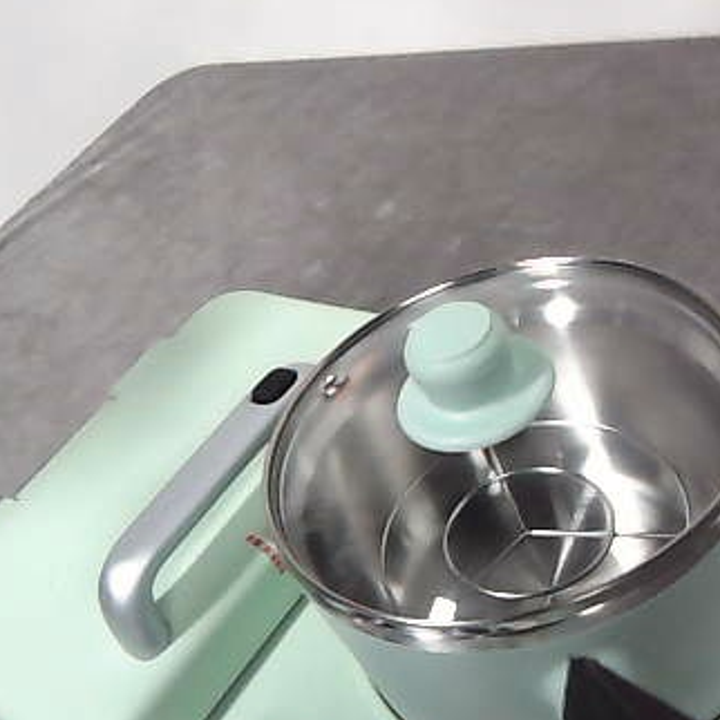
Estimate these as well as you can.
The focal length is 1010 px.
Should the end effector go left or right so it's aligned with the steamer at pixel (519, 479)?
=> right
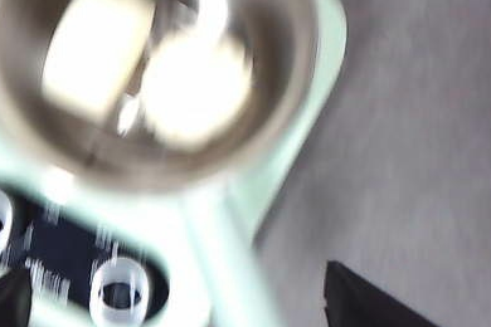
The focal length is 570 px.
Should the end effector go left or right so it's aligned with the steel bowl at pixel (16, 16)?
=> left
